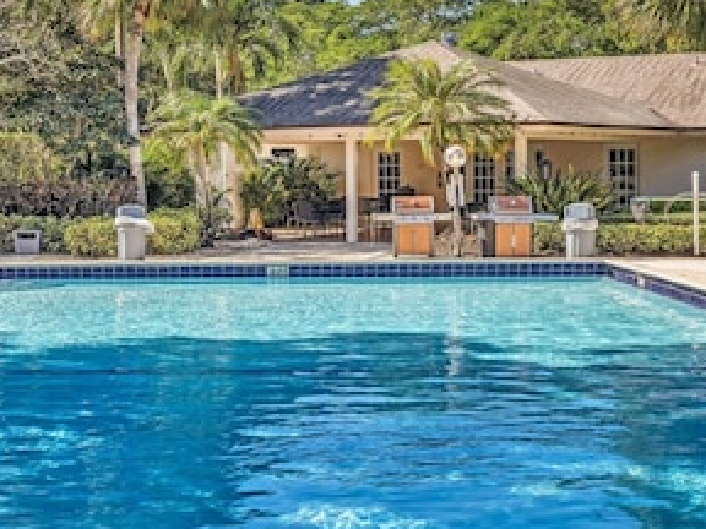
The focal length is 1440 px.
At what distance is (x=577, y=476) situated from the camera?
8.52 metres

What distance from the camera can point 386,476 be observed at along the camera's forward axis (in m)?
8.47

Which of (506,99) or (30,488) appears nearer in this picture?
(30,488)

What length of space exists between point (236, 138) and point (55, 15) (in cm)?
456

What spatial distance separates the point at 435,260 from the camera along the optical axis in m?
22.7

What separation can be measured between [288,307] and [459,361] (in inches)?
203

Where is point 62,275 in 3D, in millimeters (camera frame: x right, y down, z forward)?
(-4369, 167, 21574)

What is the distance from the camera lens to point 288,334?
1521cm

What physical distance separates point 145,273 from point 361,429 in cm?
1199

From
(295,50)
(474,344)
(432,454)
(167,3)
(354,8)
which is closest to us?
(432,454)

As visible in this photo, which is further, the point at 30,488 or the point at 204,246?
the point at 204,246

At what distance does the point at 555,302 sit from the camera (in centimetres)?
1883

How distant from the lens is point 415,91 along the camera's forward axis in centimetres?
2499

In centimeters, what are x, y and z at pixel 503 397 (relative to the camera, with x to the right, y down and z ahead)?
(116, 102, 1125)

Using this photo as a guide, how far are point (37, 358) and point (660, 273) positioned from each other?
9722 mm

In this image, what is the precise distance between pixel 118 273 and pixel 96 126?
19.4 ft

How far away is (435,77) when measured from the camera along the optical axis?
81.4ft

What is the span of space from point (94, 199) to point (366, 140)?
5.08 meters

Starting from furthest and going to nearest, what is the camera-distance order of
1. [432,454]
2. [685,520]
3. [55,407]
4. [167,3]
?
[167,3], [55,407], [432,454], [685,520]

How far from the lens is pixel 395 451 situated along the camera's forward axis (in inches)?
361

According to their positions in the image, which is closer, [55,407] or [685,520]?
[685,520]

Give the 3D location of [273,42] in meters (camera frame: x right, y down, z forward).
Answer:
(-2.02, -5.62, 36.34)

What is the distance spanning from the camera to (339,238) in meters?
28.9
